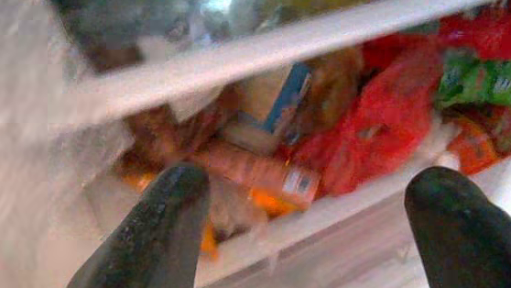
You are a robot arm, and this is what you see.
Q: Determine the length of the red bag at (386,123).
A: 170 millimetres
Q: How wide is the red bag at (386,123) where the fingers would close on it?
A: 85 millimetres
Q: what depth is the red bag at (386,123) at
A: 386 millimetres
